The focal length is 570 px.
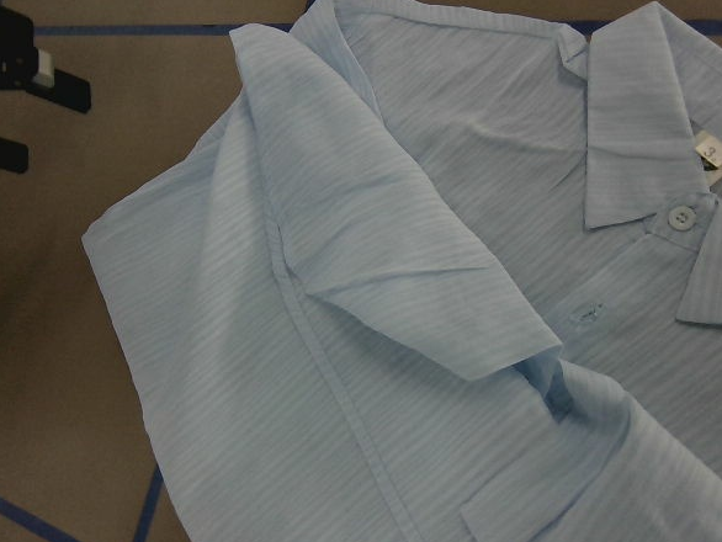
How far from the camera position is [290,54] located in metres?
0.343

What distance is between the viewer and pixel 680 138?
0.913ft

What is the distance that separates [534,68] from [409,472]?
230 millimetres

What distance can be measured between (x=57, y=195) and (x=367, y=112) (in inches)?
11.76

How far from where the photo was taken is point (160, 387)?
1.119ft

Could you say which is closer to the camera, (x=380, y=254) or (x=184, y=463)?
(x=380, y=254)

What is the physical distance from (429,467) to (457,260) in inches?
3.97

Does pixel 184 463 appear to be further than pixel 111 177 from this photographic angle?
No

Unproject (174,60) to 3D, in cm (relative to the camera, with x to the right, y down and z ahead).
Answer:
(-15.1, -17.0, 46.1)

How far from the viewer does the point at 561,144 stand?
30.4cm

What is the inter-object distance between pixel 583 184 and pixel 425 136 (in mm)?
92

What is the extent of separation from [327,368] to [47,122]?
372 millimetres

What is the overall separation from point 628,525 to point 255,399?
190mm

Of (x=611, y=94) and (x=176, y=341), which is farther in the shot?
(x=176, y=341)

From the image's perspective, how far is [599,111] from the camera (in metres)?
0.298

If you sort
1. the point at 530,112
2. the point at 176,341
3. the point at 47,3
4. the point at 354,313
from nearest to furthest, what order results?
the point at 354,313 → the point at 530,112 → the point at 176,341 → the point at 47,3

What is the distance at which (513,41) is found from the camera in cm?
32.9

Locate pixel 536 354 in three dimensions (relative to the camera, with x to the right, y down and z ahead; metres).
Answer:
(0.080, 0.038, 0.260)

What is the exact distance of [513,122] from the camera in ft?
1.043

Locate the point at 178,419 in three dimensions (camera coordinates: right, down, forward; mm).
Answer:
(-104, 84, 327)

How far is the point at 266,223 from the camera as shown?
0.337 metres

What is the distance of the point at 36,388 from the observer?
0.426 meters

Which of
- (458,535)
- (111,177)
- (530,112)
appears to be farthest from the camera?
(111,177)
